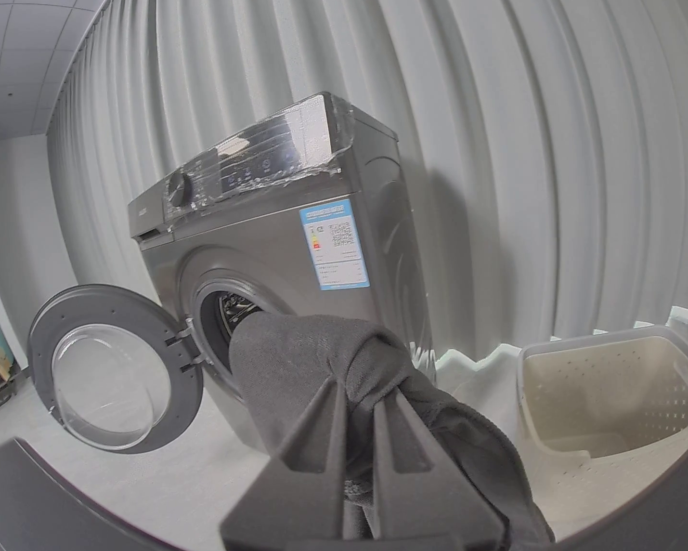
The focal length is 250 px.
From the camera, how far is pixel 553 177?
0.588m

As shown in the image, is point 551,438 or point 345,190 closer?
point 345,190

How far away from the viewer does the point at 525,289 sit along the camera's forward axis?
75.4 cm

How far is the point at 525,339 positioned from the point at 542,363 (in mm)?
491

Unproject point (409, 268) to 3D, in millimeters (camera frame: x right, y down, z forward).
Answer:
(138, -12, 515)

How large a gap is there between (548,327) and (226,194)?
1046 mm

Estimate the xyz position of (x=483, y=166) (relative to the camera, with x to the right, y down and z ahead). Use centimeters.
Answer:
(43.5, -33.2, 66.4)

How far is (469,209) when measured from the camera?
0.685 meters

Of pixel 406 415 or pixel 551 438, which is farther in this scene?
pixel 551 438

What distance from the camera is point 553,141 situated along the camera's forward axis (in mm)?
549

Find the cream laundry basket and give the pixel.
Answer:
(613,385)

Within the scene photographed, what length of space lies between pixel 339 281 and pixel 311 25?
0.915 metres

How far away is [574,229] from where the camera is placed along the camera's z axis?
61.0 cm

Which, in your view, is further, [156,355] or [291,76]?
[291,76]

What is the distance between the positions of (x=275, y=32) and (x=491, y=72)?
0.823 meters

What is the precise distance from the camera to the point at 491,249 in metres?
0.749

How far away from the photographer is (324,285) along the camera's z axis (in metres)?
0.336

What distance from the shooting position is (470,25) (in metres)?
0.484
